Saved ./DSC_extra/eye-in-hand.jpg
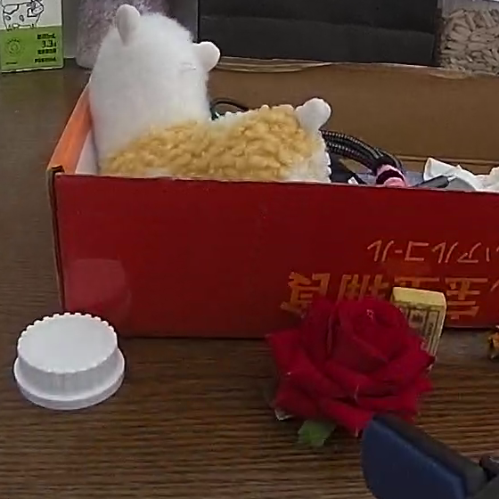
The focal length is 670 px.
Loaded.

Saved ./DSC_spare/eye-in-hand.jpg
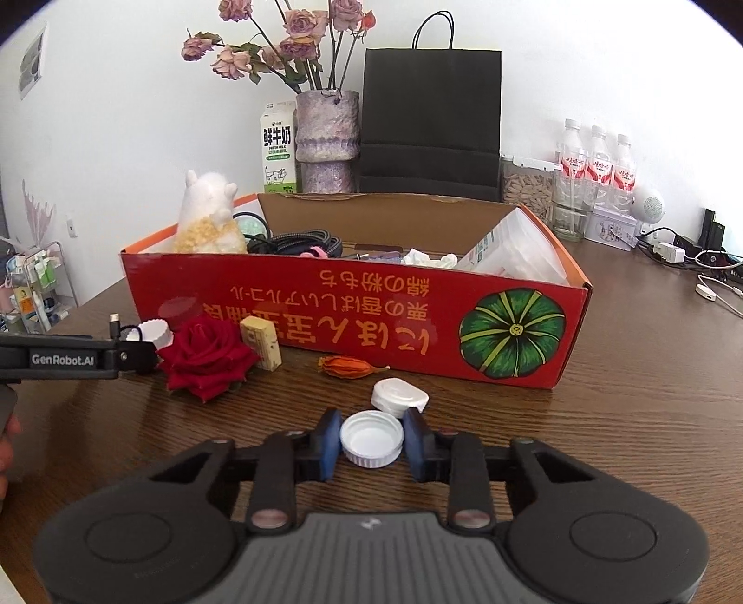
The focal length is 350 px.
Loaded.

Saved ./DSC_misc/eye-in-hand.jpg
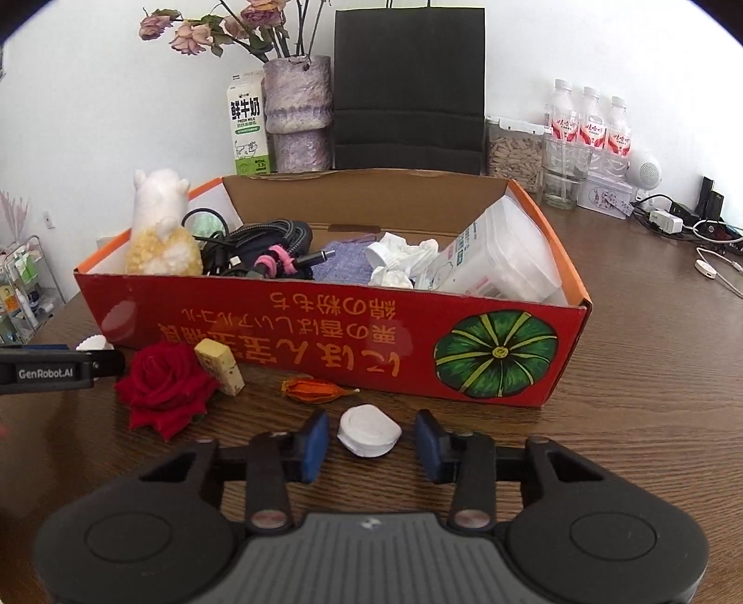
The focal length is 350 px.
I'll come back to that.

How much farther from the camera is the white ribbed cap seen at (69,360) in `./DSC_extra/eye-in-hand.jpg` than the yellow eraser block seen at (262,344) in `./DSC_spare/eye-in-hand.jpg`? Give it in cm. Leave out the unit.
3.1
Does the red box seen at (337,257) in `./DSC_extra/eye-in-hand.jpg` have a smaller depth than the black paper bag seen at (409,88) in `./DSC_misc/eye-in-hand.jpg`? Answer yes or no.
Yes
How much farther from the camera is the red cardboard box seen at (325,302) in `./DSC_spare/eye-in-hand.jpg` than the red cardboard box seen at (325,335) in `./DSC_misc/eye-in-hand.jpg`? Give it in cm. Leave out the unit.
2.7
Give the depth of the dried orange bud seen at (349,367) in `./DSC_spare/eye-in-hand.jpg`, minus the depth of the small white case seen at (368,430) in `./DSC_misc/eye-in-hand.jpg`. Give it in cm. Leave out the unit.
4.5
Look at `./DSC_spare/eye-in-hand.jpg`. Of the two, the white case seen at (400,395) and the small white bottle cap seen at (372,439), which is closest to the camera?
small white bottle cap
